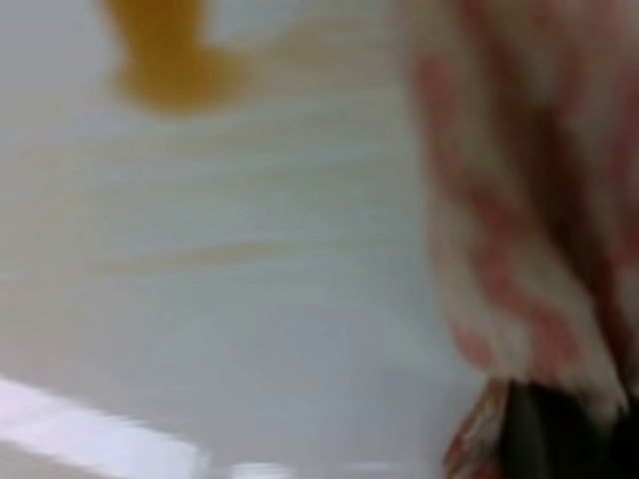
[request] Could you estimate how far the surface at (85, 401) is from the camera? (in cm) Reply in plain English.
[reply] In this image, the depth of the surface at (85, 401) is roughly 14.5 cm.
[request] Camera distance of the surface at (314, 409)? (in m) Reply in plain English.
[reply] From the viewpoint of this photo, the surface at (314, 409) is 0.138 m away.
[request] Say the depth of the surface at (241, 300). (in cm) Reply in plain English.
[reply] The surface at (241, 300) lies at roughly 13.2 cm from the camera.
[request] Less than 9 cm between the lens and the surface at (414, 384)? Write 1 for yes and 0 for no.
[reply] 0
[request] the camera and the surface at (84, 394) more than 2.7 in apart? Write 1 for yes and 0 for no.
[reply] 1
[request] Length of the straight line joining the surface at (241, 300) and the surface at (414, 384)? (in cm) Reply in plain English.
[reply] The distance separating the surface at (241, 300) and the surface at (414, 384) is roughly 4.2 cm.
